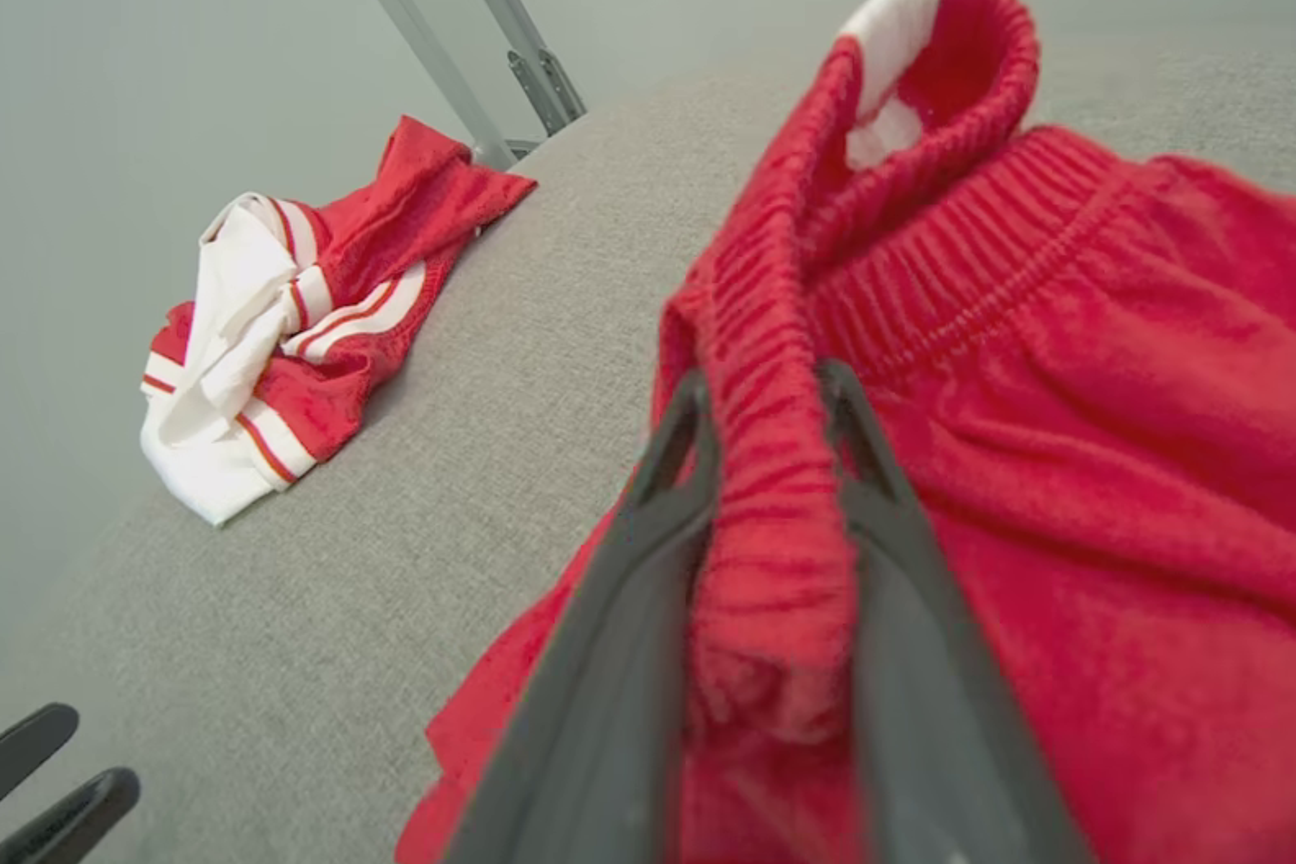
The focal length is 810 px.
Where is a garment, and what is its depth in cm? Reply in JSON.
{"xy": [275, 426], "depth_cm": 31.5}
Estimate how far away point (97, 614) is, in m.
0.307
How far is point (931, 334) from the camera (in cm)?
13.6
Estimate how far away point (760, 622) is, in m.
0.070
